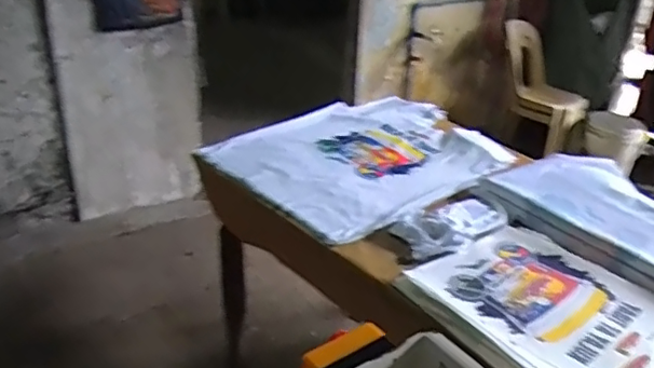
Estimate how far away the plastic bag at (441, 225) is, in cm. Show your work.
Endpoints: (403, 242), (502, 207)
True size ≈ 22.3 cm
Size in pixels = √((502 - 403)² + (242 - 207)²) = 105 px
Focal length ≈ 630 px
Depth = focal length × true size / size in pixels = 630 × 22.3 / 105 = 133.8 cm
